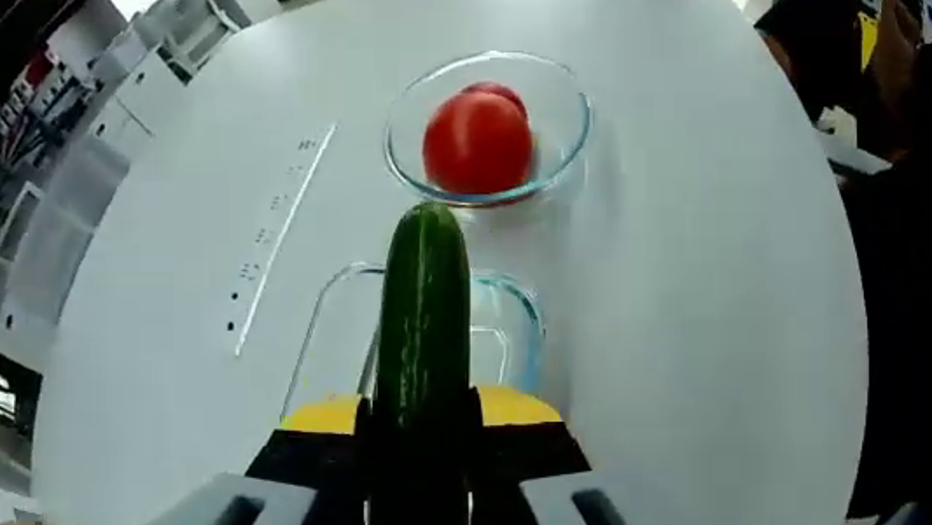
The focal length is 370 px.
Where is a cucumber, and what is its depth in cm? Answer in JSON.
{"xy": [418, 485], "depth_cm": 8.0}
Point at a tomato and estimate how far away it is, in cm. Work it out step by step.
Pixel: (478, 151)
Opposite edges: (478, 91), (478, 193)
Size in the image = 193 − 91 = 102 px
Actual size ≈ 6.8 cm
Distance = focal length × actual size / size in the image = 370 × 6.8 / 102 = 24.7 cm
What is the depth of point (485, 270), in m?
0.28
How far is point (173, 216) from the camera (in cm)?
47.4
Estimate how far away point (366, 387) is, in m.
0.25
